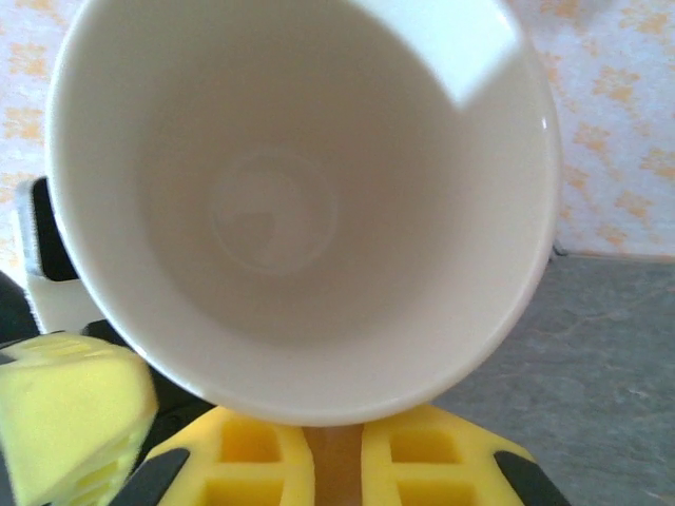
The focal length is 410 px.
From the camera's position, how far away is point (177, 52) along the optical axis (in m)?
0.081

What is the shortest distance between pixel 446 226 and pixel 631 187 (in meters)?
0.630

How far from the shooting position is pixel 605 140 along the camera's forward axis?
22.20 inches

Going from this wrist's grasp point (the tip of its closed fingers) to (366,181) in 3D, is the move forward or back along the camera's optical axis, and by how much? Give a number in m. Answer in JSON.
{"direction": "forward", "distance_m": 0.029}

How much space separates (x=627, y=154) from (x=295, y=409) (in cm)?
64.8

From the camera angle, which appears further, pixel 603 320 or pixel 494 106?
pixel 603 320

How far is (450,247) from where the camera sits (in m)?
0.095

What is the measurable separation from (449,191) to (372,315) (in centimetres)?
3.5

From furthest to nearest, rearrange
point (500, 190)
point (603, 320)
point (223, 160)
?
point (603, 320) → point (223, 160) → point (500, 190)

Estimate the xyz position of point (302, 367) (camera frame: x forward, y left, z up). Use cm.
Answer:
(7.7, 0.7, -2.2)

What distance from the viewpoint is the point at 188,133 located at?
0.100 metres

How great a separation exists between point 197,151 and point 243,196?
2.5 cm

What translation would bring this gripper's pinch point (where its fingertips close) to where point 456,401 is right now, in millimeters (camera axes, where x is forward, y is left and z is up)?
(604, -194, -222)

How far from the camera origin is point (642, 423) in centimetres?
46.1

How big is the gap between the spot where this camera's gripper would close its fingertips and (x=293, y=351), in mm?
20

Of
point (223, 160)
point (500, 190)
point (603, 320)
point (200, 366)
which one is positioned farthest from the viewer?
point (603, 320)

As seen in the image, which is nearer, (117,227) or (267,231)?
(117,227)

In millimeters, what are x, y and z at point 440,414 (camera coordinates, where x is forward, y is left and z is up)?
(75, -18, -30)

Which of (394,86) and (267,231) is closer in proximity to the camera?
(394,86)

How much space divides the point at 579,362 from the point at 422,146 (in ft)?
1.981

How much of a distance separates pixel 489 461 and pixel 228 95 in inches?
3.79

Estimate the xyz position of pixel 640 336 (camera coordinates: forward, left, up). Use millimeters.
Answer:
(545, -399, -116)

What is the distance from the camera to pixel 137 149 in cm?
8.2

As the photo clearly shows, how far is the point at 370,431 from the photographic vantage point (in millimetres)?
69

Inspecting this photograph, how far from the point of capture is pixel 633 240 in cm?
65.6

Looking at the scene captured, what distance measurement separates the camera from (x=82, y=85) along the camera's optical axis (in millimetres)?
62

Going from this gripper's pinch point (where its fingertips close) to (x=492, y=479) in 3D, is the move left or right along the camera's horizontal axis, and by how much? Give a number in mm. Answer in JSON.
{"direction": "right", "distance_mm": 20}
